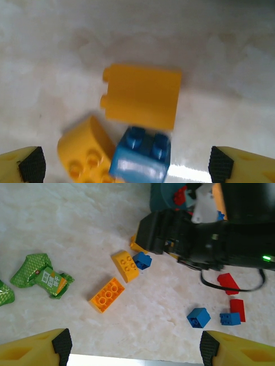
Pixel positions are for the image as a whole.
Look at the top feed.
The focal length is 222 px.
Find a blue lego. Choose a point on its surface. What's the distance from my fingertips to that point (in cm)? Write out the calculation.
Where the fingertips would meet: pixel (128, 157), depth ≈ 9.3 cm
Blue lego: pixel (140, 159), depth ≈ 12.3 cm
Forward = object depth - fingertip depth = 12.3 - 9.3 = 3.0 cm
Right of the fingertips ≈ 0.7 cm
Down from the fingertips ≈ 1.2 cm
Distance = sqrt(forward^2 + right^2 + down^2) = sqrt(3.0^2 + 0.7^2 + 1.2^2) = 3.3 cm
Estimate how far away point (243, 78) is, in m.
0.135
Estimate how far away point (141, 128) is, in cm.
14.4
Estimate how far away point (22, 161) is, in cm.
7.6
